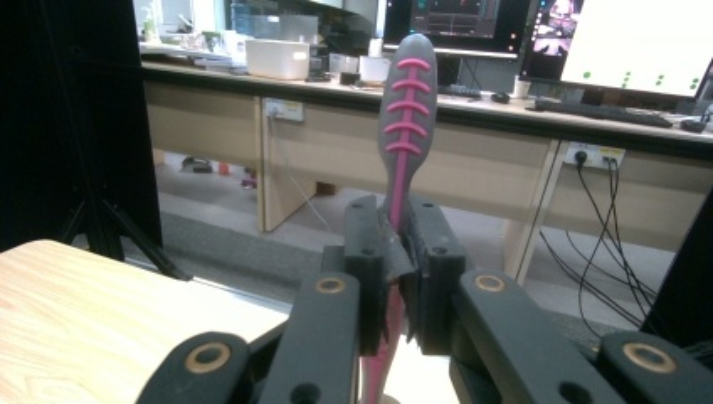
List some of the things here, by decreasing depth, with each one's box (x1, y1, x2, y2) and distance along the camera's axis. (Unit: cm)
1. black keyboard: [437, 84, 481, 99], 160.3 cm
2. computer monitor: [383, 0, 530, 59], 157.7 cm
3. white power outlet: [264, 98, 304, 121], 155.5 cm
4. computer mouse: [491, 93, 510, 104], 141.4 cm
5. wooden desk: [145, 64, 713, 283], 139.4 cm
6. computer monitor: [520, 0, 713, 101], 134.1 cm
7. black keyboard: [535, 99, 673, 128], 130.3 cm
8. white power outlet: [565, 143, 626, 170], 125.6 cm
9. wooden desk: [0, 241, 457, 404], 38.7 cm

